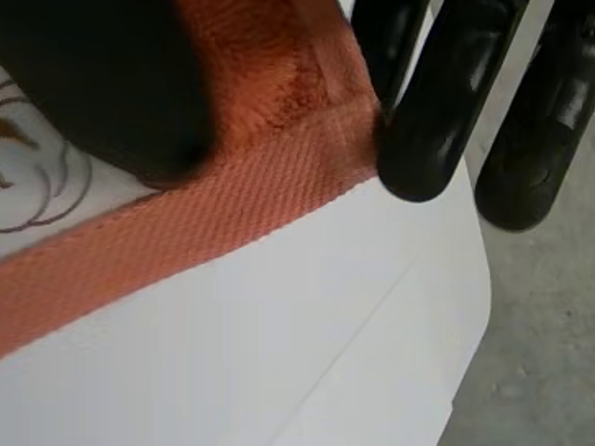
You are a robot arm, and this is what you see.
[request] Between point (338, 405) and point (86, 379), which is nearer the lens?
[reply] point (86, 379)
[request] What is the depth value of point (168, 423) (centimetres)? Digits only.
[reply] 23.7
[request] Estimate depth: point (445, 225). Measure in centimetres. Digits only.
[reply] 52.4
[request] Any idea how far point (251, 382) is from point (590, 417) (centimetres)? Digits only.
[reply] 48.8
[request] ok so point (251, 382) and point (545, 276), which one is further away from the camera in this shot
[reply] point (545, 276)
